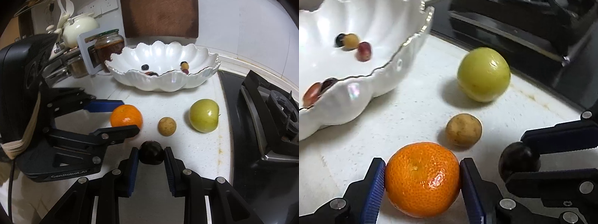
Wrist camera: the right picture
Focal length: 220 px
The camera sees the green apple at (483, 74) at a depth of 172 mm.
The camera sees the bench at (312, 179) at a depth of 162 mm.
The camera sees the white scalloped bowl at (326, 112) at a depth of 139 mm.
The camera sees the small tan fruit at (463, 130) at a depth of 156 mm.
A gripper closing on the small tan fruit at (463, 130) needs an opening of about 27 mm.
